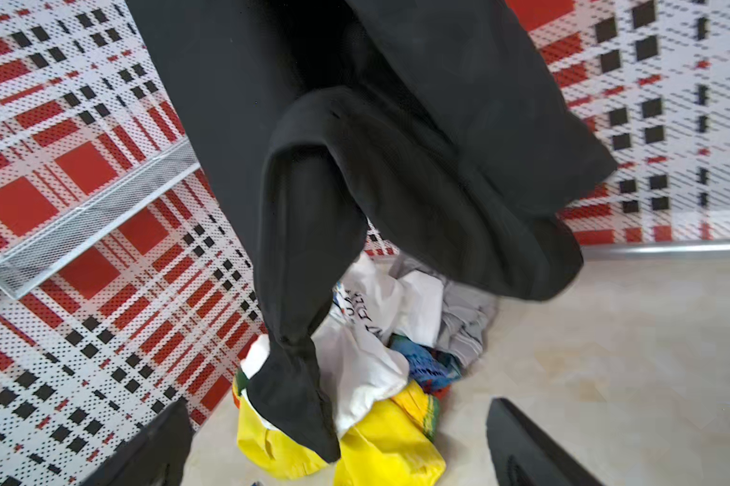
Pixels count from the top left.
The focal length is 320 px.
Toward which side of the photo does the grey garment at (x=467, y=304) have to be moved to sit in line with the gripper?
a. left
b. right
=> a
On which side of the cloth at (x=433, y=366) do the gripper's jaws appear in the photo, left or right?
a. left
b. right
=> a
